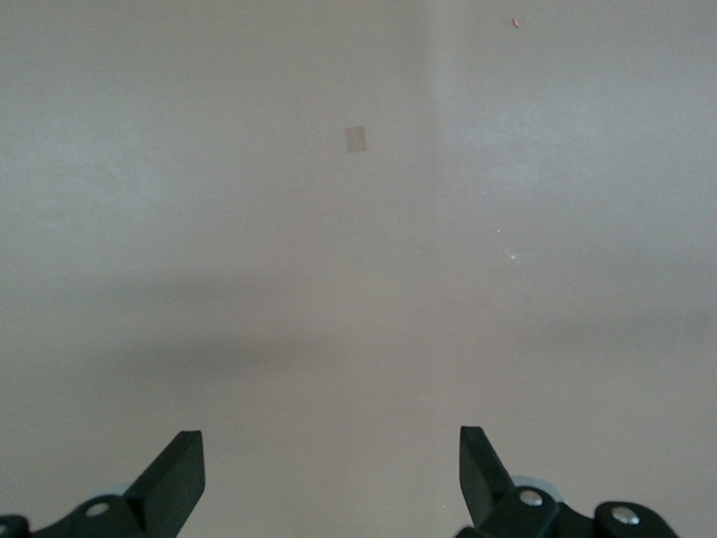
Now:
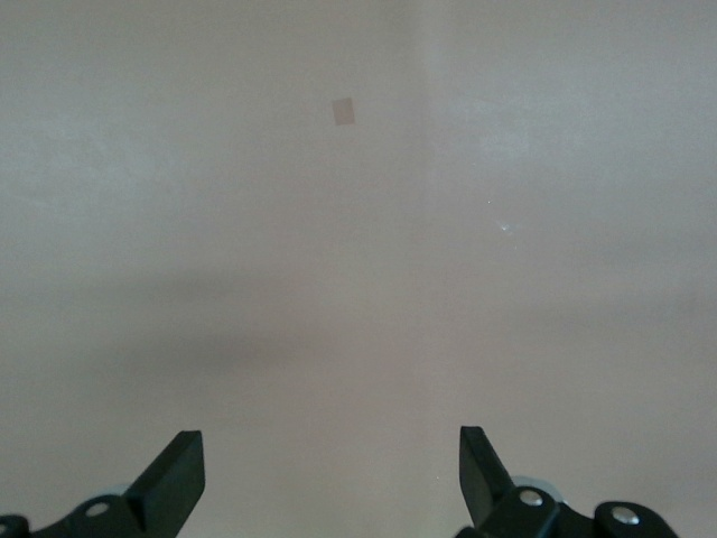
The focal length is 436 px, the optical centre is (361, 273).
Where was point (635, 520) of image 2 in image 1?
on the gripper
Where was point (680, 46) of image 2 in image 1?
[688, 81]
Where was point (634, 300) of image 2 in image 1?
[643, 331]
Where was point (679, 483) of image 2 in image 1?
[689, 517]
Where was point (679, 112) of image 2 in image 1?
[687, 145]
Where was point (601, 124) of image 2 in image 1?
[610, 156]
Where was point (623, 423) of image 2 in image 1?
[631, 453]
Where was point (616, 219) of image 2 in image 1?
[625, 249]
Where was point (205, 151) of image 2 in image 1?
[218, 176]
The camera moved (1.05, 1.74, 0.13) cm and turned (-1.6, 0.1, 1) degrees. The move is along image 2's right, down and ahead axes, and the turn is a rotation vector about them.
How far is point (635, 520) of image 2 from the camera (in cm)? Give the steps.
Match in image 1: it moves with the camera, so can't triangulate
Estimated depth ≈ 9.1 cm
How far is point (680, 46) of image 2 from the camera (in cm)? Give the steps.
Match in image 1: (688, 81)
Lens distortion: small
Corrected for the turn = (688, 81) rotated by (1.6, -0.1, -1) degrees = (688, 61)
Disparity in y = 61 − 46 = 15 px
Pixels from centre = 61 − 273 = -212 px
Depth = (focal length × move down − pixels from centre × move ahead) / disparity = (436 × 1.74 − (-212) × 0.13) / 15 = (758.64 − (-27.56)) / 15 = 786.2 / 15 = 52.4 cm
